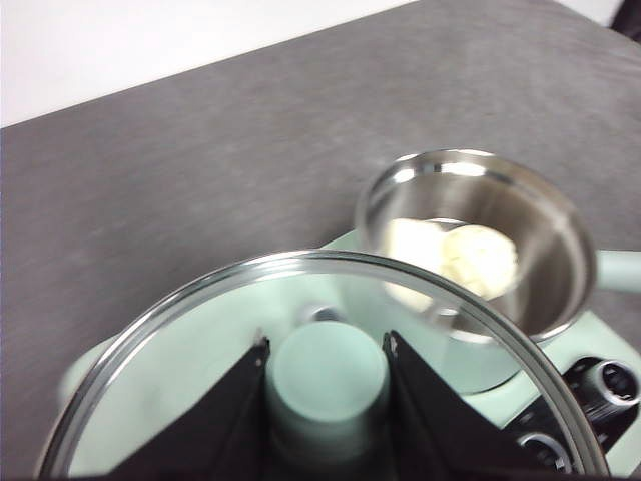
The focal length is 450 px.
**is point (429, 350) nearer to camera compared to point (297, 141)
Answer yes or no.**
yes

**Length of the straight line joining point (147, 446) and point (429, 350)? (in centimetres) Reply in plain English.**
I get 13.7 cm.

**Give me the range from the camera to point (15, 369). (in centimetres) Reply in plain English.**
Approximately 36.0 cm.

